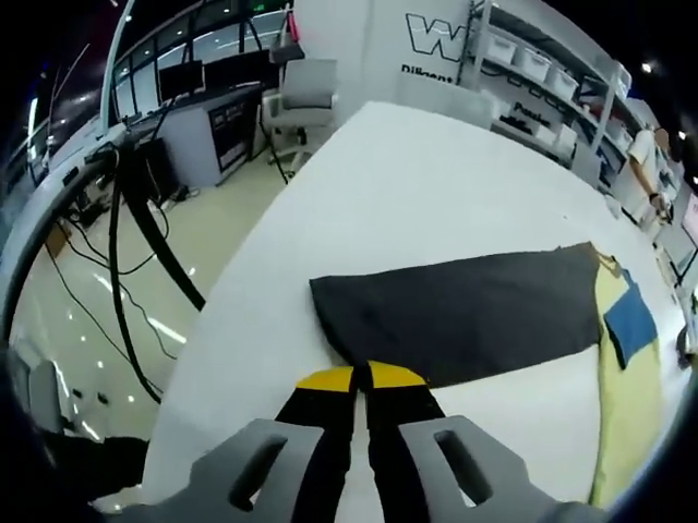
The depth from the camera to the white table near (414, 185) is 29cm.
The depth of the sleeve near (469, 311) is 16cm.
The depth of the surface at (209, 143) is 129cm.
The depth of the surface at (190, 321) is 94cm.
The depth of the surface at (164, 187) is 140cm.
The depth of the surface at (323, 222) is 23cm.
